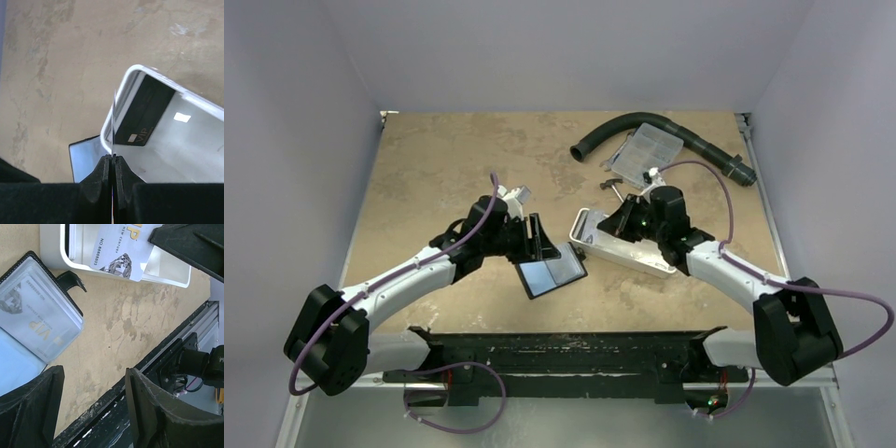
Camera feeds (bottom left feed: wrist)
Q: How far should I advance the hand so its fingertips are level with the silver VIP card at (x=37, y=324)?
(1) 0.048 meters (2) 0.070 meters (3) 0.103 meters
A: 2
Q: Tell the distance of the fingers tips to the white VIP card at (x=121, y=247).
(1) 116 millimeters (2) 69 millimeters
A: 1
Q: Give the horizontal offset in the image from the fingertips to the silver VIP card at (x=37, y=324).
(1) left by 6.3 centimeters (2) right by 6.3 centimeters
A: 1
